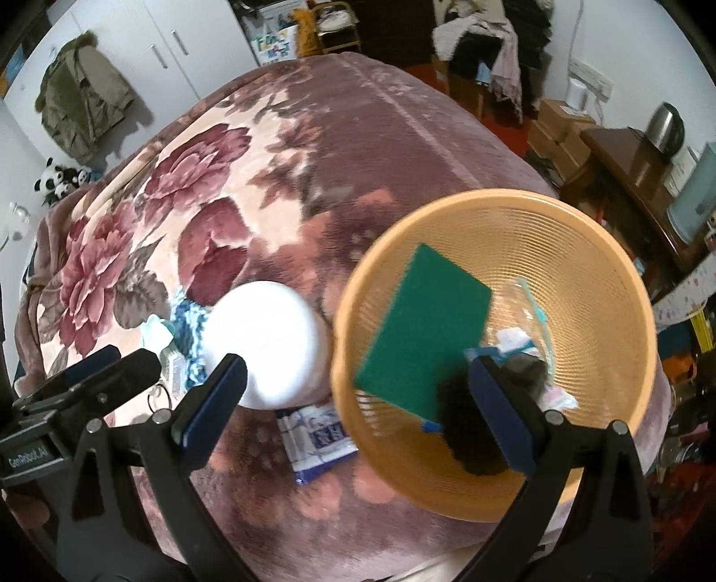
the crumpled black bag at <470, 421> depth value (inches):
7.2
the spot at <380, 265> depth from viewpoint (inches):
9.7
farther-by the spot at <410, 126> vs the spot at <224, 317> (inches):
9.6
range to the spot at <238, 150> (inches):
22.6
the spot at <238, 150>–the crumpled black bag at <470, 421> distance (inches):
27.4
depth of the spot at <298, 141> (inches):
20.1
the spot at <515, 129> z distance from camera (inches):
45.8
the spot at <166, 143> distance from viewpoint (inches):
28.9
